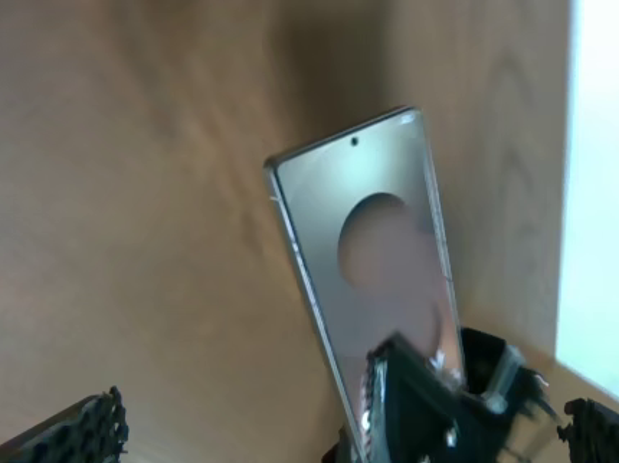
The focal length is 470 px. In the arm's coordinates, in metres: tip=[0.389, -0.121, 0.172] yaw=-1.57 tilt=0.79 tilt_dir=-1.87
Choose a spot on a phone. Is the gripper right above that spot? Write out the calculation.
Phone: at (351, 181)
Going straight down, the gripper lands at: (65, 148)
Error right in the image ≈ 0.076 m
Error up in the image ≈ -0.006 m
Image right, in the arm's axes = (cos(yaw), sin(yaw)) = (cos(-1.57), sin(-1.57)) = (0.001, -1.000)
Image up, in the arm's axes = (-sin(yaw), cos(yaw)) = (1.000, 0.001)
Move = error right * image right + error up * image up = 0.076 * (0.001, -1.000) + (-0.006) * (1.000, 0.001) = (-0.006, -0.076) m
New position = tip + move = (0.389, -0.121) + (-0.006, -0.076) = (0.383, -0.197) m
Distance to move = sqrt((-0.006)^2 + (-0.076)^2) = 0.076 m
Lined up (within 0.02 m)? 0.076 >= 0.02, so no
